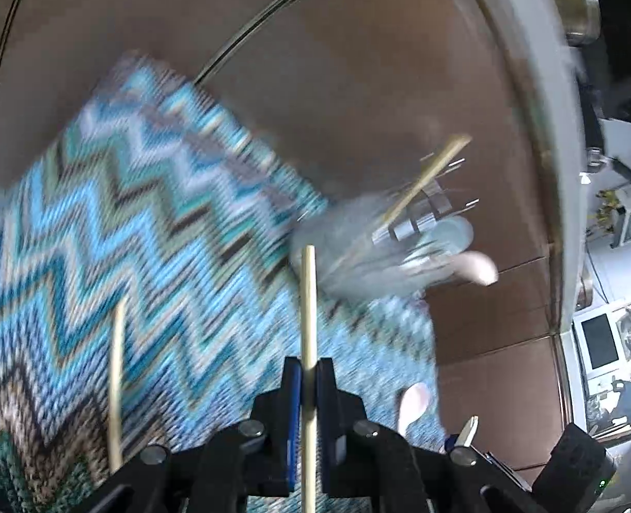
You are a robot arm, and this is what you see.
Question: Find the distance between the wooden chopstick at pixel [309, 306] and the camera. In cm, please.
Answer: 12.3 centimetres.

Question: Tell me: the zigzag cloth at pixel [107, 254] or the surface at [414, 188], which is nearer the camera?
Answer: The zigzag cloth at pixel [107, 254].

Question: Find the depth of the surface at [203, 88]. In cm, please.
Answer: 27.4 centimetres.

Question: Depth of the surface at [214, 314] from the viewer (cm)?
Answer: 20.9 centimetres.

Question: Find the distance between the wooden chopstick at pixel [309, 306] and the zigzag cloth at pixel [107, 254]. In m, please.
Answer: 0.127 metres.

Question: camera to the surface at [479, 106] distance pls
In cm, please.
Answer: 27.4 centimetres.

